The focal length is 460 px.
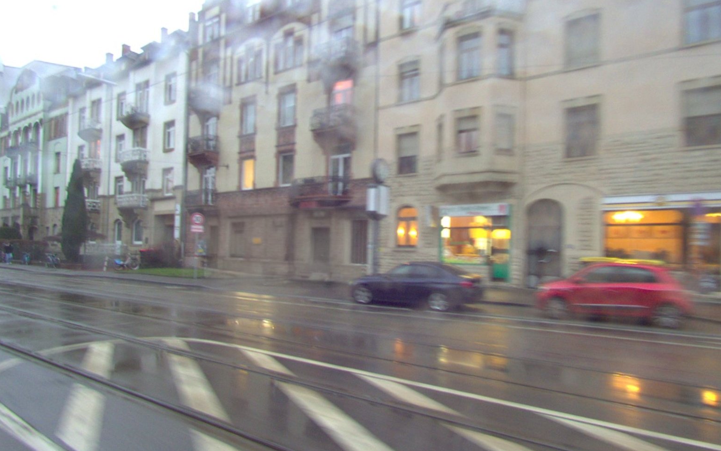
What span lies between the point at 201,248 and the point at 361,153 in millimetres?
13778

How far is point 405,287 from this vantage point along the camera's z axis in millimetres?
14646

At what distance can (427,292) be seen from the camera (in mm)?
14160

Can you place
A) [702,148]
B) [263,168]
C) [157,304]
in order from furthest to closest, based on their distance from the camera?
[263,168] → [702,148] → [157,304]

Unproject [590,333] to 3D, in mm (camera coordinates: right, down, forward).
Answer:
(5951, 2726, 12102)

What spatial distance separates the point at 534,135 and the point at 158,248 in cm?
2446

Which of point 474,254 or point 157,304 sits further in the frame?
point 474,254

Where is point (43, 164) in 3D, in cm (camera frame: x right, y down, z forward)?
(-3297, -614, 4769)

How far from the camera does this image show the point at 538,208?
62.7 feet

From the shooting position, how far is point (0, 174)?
186ft

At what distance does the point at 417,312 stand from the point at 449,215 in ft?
26.5

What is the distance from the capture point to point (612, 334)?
38.9 feet

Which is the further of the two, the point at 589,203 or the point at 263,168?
the point at 263,168

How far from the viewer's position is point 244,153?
97.4 feet

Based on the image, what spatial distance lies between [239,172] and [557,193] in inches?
765

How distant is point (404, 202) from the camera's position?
2257cm

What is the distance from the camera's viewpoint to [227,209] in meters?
30.4

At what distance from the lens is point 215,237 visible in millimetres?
30942

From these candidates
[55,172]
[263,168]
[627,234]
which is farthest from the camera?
[55,172]

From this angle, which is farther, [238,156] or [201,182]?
[201,182]

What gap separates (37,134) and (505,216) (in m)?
51.7

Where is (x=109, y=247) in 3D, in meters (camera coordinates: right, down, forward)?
(-19.82, 1.69, 36.08)

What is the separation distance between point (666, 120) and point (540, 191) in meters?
4.69
